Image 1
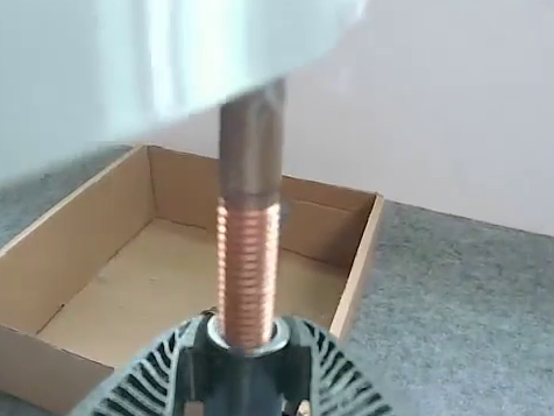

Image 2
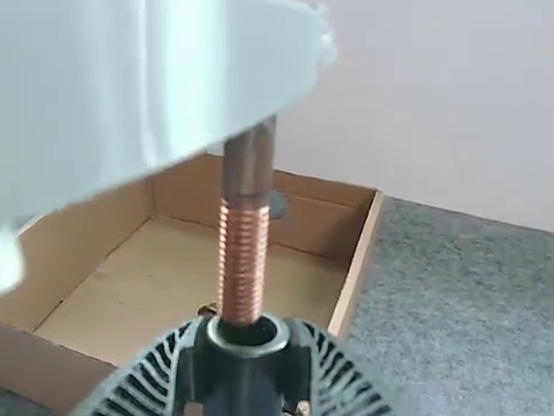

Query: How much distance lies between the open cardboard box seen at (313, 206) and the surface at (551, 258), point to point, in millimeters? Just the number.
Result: 201
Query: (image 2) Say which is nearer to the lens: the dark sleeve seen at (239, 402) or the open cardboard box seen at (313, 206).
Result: dark sleeve
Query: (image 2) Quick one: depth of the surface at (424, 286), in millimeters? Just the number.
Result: 377
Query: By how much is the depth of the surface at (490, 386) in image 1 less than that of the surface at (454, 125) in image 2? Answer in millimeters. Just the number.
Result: 116
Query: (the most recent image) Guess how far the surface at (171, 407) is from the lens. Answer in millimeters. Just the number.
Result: 95
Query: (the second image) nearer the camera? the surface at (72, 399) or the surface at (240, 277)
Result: surface at (240, 277)
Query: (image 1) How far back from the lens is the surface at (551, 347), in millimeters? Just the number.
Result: 332
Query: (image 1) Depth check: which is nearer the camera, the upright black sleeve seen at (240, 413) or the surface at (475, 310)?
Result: upright black sleeve seen at (240, 413)
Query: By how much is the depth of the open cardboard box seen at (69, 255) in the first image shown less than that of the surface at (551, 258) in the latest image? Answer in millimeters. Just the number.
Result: 58
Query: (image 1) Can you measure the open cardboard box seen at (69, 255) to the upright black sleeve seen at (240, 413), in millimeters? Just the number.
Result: 273
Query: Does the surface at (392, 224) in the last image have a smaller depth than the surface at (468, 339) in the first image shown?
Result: no
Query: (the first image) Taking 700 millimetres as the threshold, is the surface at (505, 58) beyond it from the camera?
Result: no
